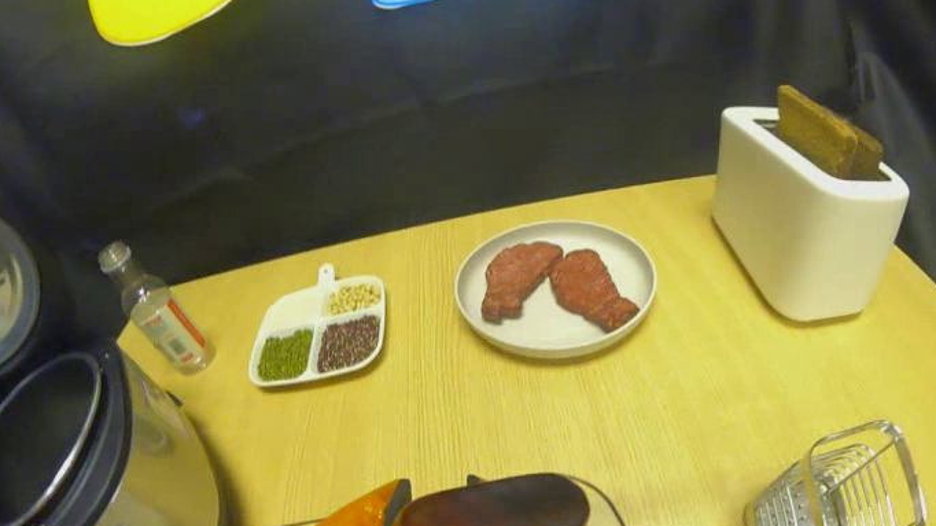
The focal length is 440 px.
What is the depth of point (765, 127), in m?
0.32
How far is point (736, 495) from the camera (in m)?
0.22
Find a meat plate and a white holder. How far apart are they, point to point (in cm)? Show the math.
Meat plate: pixel (551, 333), depth: about 38.1 cm
White holder: pixel (806, 223), depth: about 25.4 cm
Gap across the image: about 21.8 cm
Depth gap = 38.1 - 25.4 = 12.7 cm
Straight-line distance = sqrt(gap across the image^2 + depth gap^2) = sqrt(21.8^2 + 12.7^2) = 25.2 cm
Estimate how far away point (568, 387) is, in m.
0.34
